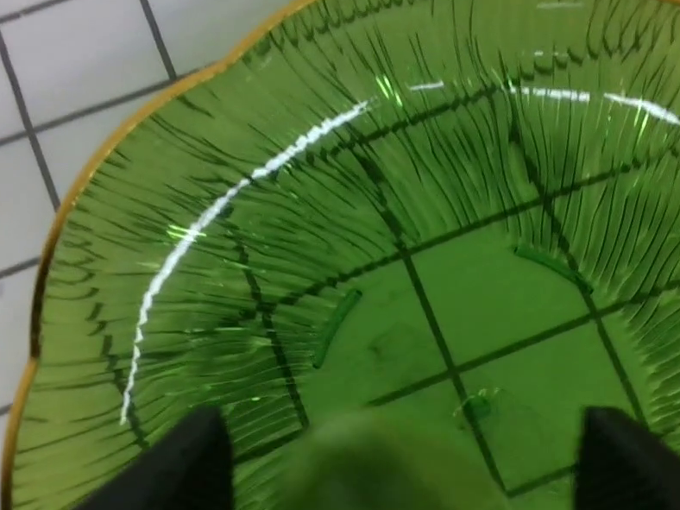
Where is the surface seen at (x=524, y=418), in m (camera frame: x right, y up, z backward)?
(0.056, -0.050, -0.233)

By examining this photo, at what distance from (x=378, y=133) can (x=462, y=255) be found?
0.046 m

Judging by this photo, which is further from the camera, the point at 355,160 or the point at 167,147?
the point at 355,160

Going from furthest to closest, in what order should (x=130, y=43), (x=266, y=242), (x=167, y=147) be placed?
1. (x=130, y=43)
2. (x=266, y=242)
3. (x=167, y=147)

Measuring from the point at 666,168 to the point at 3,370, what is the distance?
0.696 ft

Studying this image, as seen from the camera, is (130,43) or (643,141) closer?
(643,141)

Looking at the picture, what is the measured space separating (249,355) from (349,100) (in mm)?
84

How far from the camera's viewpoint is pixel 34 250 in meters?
0.251

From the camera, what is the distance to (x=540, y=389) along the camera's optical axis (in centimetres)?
23.4

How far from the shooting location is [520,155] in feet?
0.798

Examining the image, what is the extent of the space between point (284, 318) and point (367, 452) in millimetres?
48

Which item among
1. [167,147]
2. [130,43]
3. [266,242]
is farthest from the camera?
[130,43]

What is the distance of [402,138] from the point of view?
243mm

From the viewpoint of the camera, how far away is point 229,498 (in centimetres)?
11.5

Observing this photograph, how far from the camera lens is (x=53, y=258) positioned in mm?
208

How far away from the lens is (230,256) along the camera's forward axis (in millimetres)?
240

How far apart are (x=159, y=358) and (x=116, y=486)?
0.480 ft

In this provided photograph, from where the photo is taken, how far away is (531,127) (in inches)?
9.50

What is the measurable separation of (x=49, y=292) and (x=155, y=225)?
0.035m

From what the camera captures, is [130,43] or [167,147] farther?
[130,43]

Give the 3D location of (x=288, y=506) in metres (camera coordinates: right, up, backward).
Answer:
(-0.015, -0.074, -0.231)

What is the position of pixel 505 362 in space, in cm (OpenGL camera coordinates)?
(5.1, -3.3, -23.6)

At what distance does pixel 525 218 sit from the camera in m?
0.243
